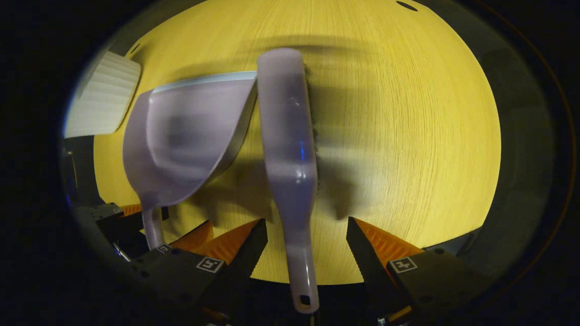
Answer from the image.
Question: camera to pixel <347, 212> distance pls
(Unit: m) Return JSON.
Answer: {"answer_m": 0.156}

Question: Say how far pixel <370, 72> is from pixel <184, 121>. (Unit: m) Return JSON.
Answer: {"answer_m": 0.254}

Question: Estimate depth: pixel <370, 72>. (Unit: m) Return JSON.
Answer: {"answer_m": 0.138}

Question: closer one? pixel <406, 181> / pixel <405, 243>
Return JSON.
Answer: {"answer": "pixel <405, 243>"}

